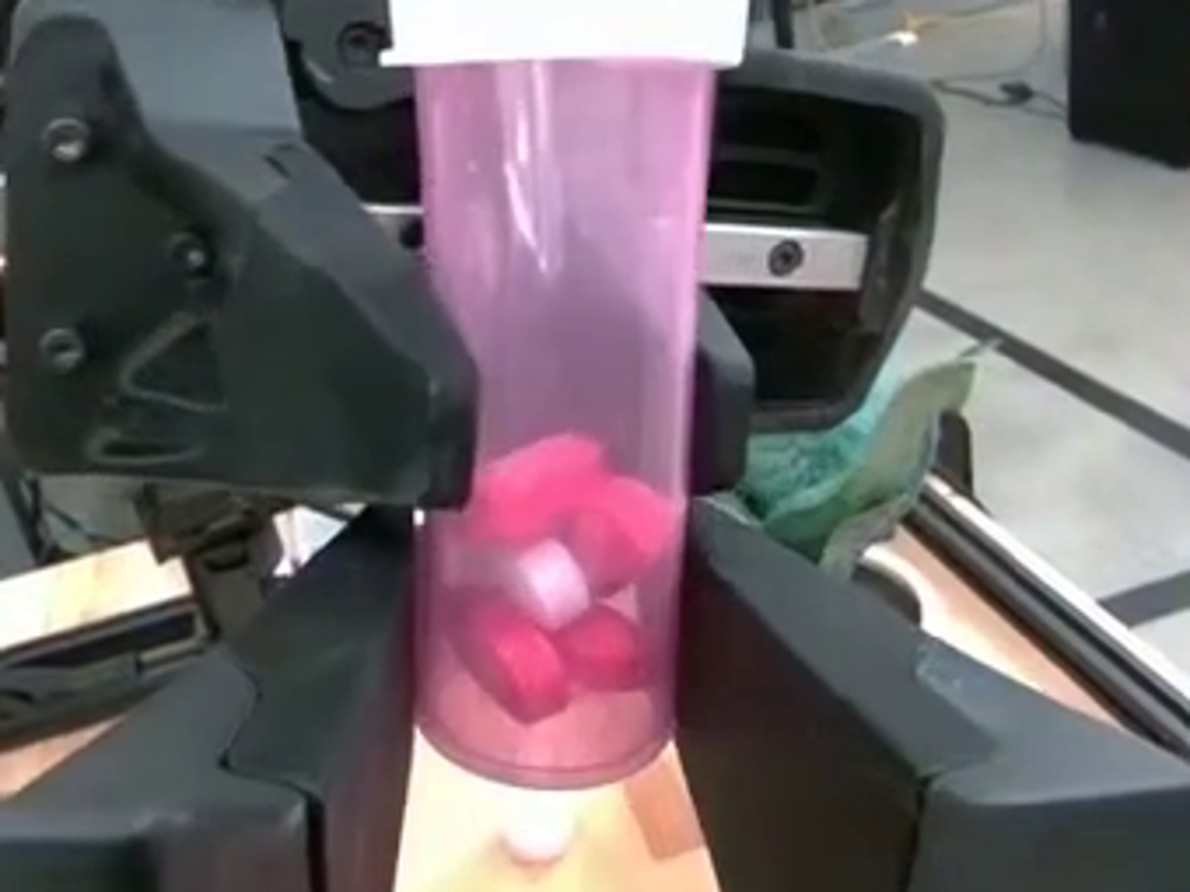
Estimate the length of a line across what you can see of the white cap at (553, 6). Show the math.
True span ≈ 2.5 cm
Edge pixels: (390, 6), (747, 6)
Span in pixels = 747 − 390 = 357 px
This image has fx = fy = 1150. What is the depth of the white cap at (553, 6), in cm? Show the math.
Distance from the camera = focal length × true span / span in pixels = 1150 × 2.5 / 357 = 8.1 cm
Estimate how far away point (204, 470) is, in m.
0.120
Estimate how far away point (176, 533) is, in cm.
58.7
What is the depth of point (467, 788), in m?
0.533
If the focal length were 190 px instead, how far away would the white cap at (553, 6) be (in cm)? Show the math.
Distance from the camera = focal length × true span / span in pixels = 190 × 2.5 / 357 = 1.3 cm
